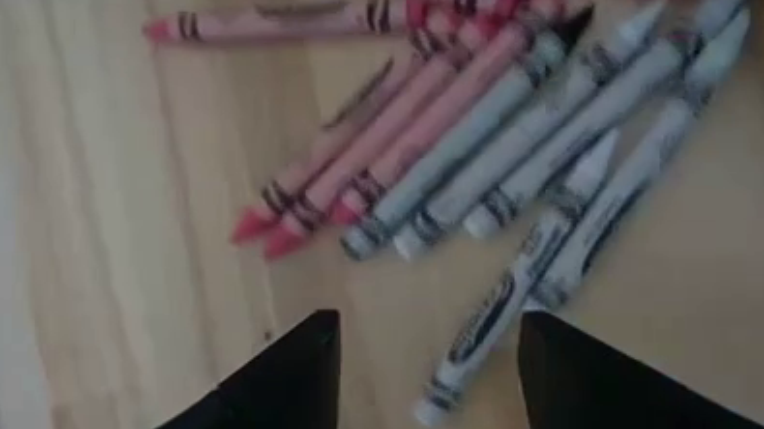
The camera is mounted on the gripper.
**Question:** Tell me if the tool tip is pointed at the grey crayon at <532, 70> with no more than 30 mm of miss.
**Answer:** No

**Question:** What's the straight-line gap from fingertip to the white crayon at <501, 205> in mm?
**Answer:** It measures 69 mm.

**Question:** How far away from the viewer does the grey crayon at <532, 70> sit in mm?
**Answer:** 167 mm from the camera.

